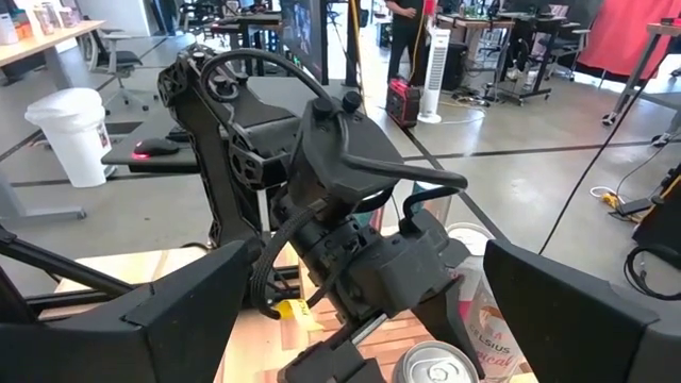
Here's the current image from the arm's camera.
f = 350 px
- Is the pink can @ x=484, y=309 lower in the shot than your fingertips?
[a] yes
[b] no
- a
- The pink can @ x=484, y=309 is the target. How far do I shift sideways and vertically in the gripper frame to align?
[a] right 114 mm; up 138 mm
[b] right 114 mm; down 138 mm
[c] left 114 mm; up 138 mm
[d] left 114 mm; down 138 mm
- b
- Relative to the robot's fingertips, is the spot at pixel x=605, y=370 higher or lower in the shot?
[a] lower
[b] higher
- a
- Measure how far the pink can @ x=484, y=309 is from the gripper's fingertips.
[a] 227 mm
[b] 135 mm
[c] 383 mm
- a
